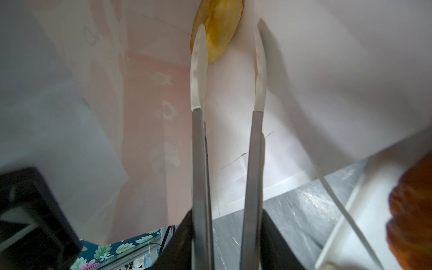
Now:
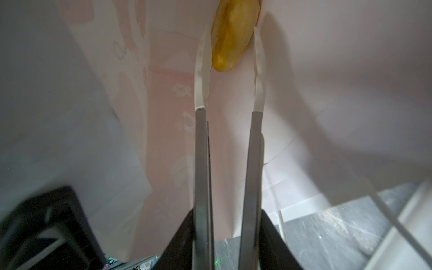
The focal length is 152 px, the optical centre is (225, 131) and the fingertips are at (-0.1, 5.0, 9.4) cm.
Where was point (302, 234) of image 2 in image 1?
[278, 212]
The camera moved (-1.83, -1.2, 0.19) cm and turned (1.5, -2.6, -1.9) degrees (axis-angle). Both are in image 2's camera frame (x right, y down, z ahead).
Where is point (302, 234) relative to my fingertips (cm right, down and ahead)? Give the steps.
In image 1: (278, 212)
Lens distortion: small
Corrected for the turn = (278, 212) rotated by (-1.5, 2.6, 1.9) degrees = (284, 221)
Disparity in x = 284 − 302 = -18 px
Pixels from centre = 284 − 225 = 59 px
Depth = (focal length × move right − pixels from centre × move ahead) / disparity = (152 × (-1.83) − 59 × 0.19) / (-18) = (-278.16 − 11.21) / (-18) = -289.37 / (-18) = 16.1 cm
Right of the camera ≈ 8.1 cm
Down from the camera ≈ 10.3 cm
Offset = (right, down, depth) − fingertips = (8.1, 10.3, 16.1) − (-0.1, 5.0, 9.4) = (8.2, 5.3, 6.7) cm
Between the fingers? no
